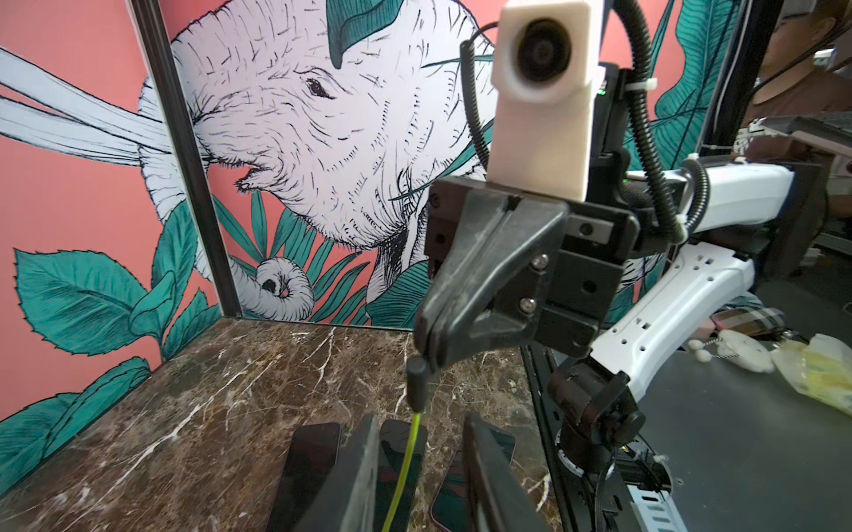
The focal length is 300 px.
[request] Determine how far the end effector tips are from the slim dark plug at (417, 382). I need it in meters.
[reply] 0.013 meters
